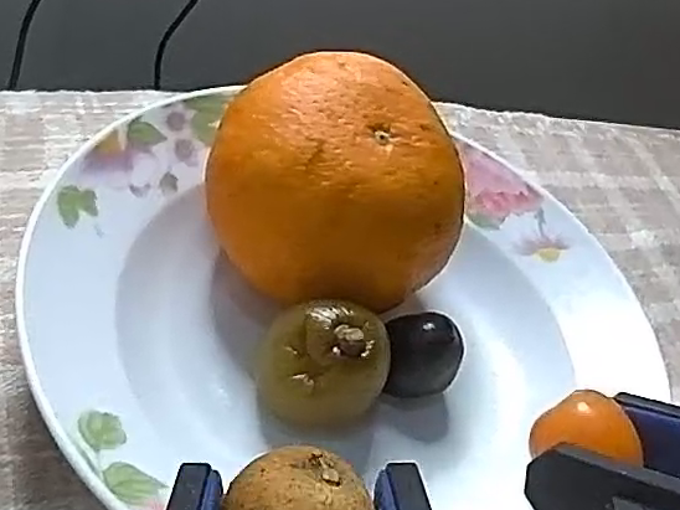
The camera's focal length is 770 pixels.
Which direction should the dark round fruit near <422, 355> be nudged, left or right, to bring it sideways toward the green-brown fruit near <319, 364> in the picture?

left

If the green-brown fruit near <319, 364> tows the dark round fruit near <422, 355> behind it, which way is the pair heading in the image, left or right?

left

